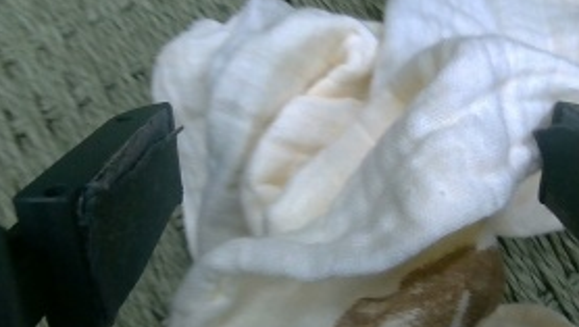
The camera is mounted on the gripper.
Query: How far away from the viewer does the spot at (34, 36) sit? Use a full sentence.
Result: The spot at (34, 36) is at a depth of 15.4 cm.
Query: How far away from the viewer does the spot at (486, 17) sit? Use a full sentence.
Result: The spot at (486, 17) is at a depth of 12.6 cm.
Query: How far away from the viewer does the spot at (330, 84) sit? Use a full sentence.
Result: The spot at (330, 84) is at a depth of 11.5 cm.
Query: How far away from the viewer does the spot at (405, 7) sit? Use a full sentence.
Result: The spot at (405, 7) is at a depth of 11.8 cm.
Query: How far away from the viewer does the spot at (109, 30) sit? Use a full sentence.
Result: The spot at (109, 30) is at a depth of 15.3 cm.
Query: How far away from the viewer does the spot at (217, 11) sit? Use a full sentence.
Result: The spot at (217, 11) is at a depth of 15.2 cm.
